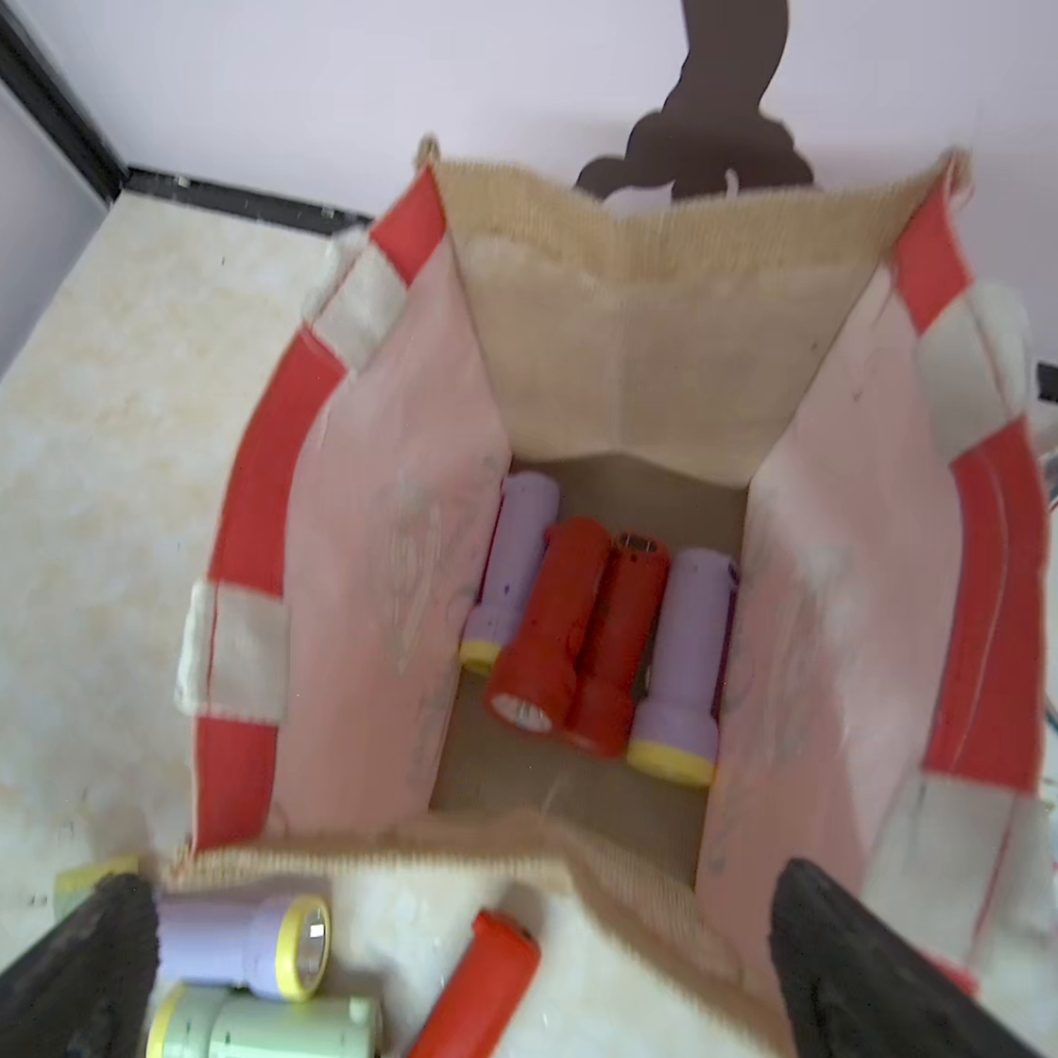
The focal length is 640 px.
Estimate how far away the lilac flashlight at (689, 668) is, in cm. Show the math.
Physical size ≈ 12.4 cm
Edge pixels: (666, 780), (715, 551)
Size in the image = √((715 - 666)² + (780 - 551)²) = 234 px
Depth = focal length × physical size / size in the image = 640 × 12.4 / 234 = 33.9 cm
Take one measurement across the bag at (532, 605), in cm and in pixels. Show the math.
Physical size ≈ 22.8 cm
Edge pixels: (191, 601), (1040, 611)
Size in the image = √((1040 - 191)² + (611 - 601)²) = 849 px
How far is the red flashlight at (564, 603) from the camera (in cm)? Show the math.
Physical size ≈ 12.2 cm
Edge pixels: (515, 727), (597, 523)
Size in the image = √((597 - 515)² + (727 - 523)²) = 220 px
Depth = focal length × physical size / size in the image = 640 × 12.2 / 220 = 35.5 cm
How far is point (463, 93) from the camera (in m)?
0.430
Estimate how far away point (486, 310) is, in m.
0.289
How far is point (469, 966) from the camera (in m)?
0.330
